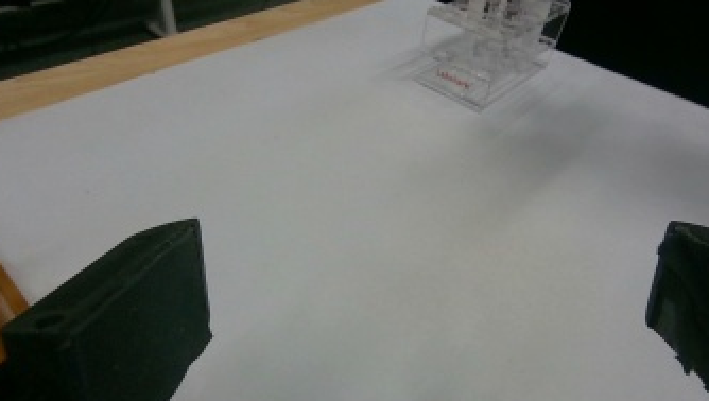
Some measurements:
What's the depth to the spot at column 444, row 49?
Around 49.5 centimetres.
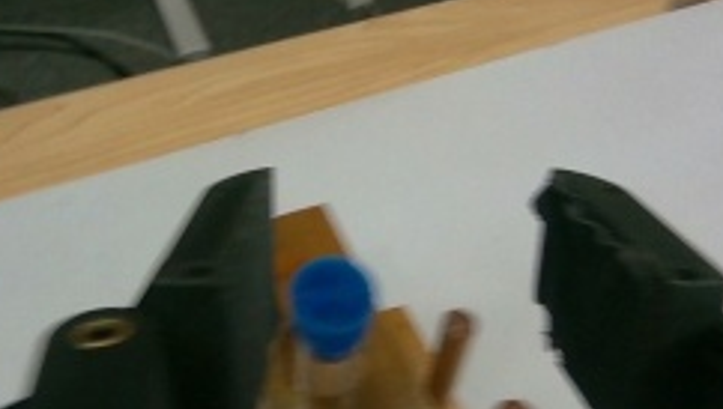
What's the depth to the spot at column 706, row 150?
Around 33.9 centimetres.
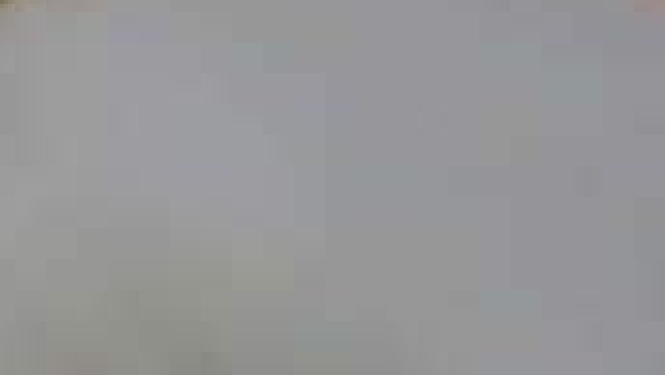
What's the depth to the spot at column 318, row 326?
Around 28.0 centimetres.
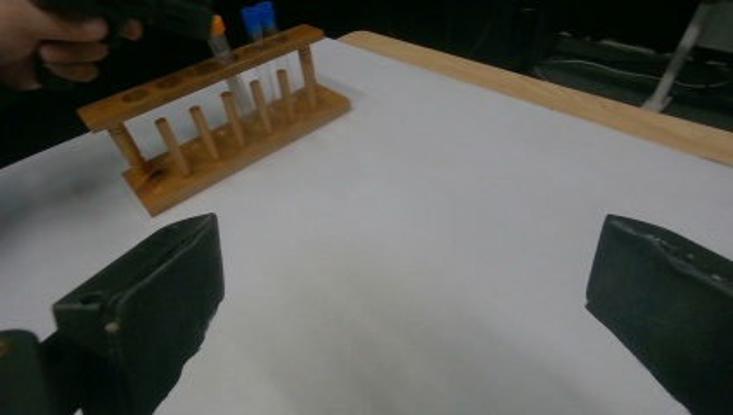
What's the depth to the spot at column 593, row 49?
Around 185.1 centimetres.
